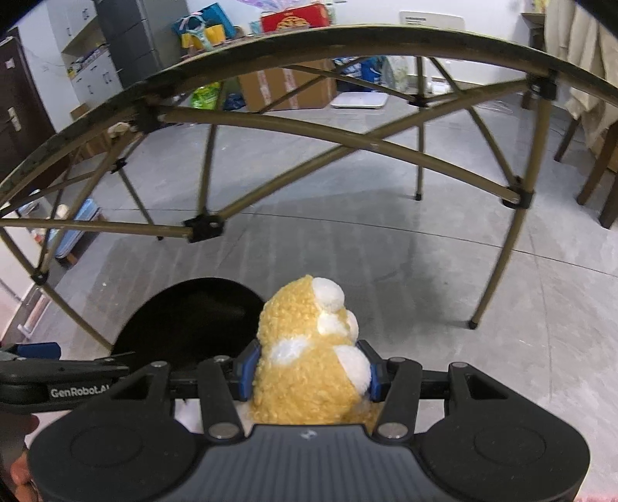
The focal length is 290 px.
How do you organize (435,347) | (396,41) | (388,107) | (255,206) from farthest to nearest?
(388,107) → (255,206) → (435,347) → (396,41)

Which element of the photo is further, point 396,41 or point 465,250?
point 465,250

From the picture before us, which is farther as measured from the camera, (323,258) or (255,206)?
(255,206)

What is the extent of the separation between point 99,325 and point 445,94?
3.386 ft

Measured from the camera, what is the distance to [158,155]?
144.4 centimetres

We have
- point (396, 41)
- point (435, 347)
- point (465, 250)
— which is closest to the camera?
point (396, 41)

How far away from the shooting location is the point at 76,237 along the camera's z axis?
887 millimetres

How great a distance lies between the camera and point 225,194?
94.9cm

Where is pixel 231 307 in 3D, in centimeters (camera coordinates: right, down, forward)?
(-9.8, 3.6, 34.8)

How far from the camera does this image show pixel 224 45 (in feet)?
4.920

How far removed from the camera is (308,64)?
1.240 m

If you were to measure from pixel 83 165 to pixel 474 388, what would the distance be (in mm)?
3271

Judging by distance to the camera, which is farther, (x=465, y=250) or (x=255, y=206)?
(x=255, y=206)

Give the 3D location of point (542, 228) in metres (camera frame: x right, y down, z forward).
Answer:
(0.685, -0.150, 0.632)

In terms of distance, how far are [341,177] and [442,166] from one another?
68.4 centimetres

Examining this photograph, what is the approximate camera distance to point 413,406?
6.7 centimetres

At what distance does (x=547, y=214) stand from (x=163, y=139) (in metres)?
2.203

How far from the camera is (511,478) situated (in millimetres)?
34

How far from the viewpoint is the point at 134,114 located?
0.652ft

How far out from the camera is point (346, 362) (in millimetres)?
101

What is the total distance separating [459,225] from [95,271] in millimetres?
1190

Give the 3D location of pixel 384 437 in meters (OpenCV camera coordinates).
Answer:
(0.016, 0.035, 0.055)
